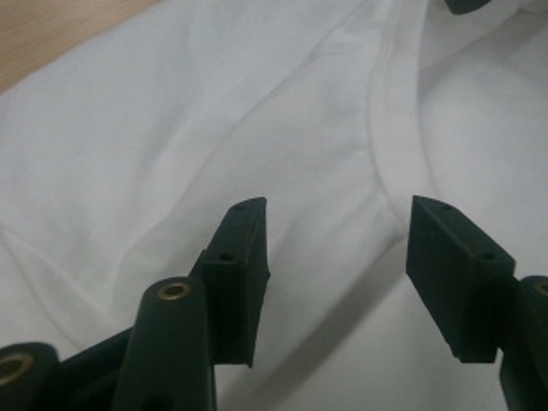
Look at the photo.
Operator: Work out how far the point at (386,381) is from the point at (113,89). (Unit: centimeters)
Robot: About 17.6 cm
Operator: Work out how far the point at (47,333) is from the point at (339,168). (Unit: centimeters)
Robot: About 11.8 cm
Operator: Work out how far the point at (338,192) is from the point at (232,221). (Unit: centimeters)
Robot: About 5.8 cm
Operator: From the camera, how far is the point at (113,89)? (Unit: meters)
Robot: About 0.188 m
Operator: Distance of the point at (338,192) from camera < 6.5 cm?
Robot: No
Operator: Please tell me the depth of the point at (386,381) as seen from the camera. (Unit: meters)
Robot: About 0.112 m
